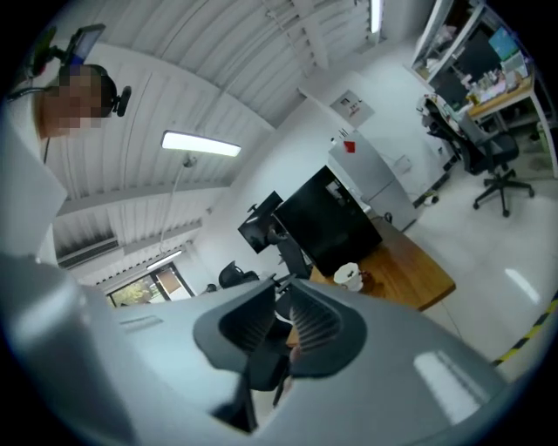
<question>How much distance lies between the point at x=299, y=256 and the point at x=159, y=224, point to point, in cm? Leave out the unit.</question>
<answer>323</answer>
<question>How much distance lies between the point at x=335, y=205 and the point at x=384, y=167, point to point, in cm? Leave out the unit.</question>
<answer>145</answer>
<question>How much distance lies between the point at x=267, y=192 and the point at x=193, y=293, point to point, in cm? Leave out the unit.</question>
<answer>465</answer>
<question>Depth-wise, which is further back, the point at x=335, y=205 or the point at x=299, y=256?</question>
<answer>point at x=299, y=256</answer>
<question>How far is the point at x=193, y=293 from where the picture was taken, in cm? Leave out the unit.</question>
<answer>391</answer>
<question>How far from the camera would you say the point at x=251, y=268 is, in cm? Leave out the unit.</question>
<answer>328</answer>
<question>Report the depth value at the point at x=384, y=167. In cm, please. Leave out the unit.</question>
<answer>136</answer>
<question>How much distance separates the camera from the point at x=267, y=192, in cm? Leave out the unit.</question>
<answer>264</answer>
